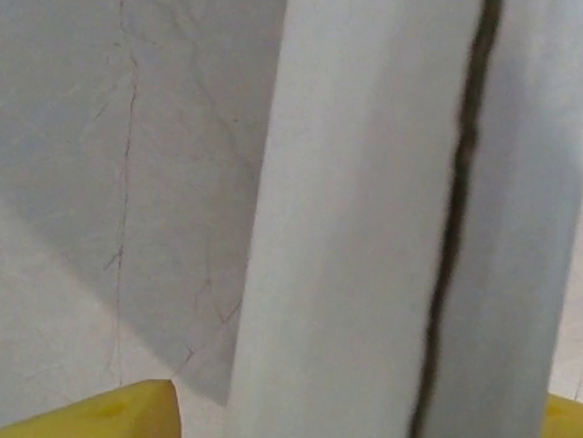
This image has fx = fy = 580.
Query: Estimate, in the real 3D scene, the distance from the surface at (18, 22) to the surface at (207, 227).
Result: Looks like 8.5cm.
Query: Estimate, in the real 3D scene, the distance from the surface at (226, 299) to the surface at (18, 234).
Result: Looks like 6.8cm.
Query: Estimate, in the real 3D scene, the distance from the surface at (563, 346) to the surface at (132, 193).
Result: Looks like 15.1cm.
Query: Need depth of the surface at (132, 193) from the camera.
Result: It's roughly 18.3cm from the lens.
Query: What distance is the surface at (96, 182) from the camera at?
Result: 18.2cm, roughly.
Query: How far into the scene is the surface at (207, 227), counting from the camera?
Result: Looks like 18.5cm.
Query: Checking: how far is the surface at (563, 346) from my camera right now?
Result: Close to 19.3cm.
